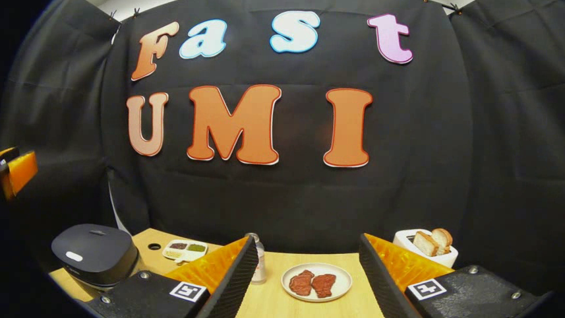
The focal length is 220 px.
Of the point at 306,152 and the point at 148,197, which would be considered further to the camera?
the point at 148,197

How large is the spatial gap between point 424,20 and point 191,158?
1243mm

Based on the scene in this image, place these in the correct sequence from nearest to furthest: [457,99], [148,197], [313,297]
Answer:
[313,297]
[457,99]
[148,197]

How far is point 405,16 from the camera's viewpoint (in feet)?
2.00

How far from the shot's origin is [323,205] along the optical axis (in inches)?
29.20

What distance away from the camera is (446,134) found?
0.64m

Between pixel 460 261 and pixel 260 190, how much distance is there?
3.188ft

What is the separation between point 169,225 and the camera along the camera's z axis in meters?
0.87

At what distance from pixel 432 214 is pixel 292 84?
0.81 metres

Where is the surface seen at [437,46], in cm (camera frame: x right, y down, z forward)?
(66.3, -55.0, 60.9)

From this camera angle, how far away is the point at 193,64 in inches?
29.88

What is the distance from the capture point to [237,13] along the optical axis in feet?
2.33

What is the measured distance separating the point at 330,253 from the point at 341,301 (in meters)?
0.33

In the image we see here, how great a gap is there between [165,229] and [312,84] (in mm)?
995

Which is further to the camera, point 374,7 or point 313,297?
point 374,7

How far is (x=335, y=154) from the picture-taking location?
717 millimetres

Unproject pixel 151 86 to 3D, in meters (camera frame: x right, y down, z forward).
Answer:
(-0.625, -0.366, 0.801)

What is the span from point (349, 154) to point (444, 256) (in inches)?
19.27

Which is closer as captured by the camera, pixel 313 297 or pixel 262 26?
pixel 313 297

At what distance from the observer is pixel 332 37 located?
67.1 centimetres

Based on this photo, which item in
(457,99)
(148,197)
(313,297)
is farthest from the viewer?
(148,197)

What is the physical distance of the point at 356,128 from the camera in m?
0.69

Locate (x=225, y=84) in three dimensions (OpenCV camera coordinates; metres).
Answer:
(-0.227, -0.320, 0.747)
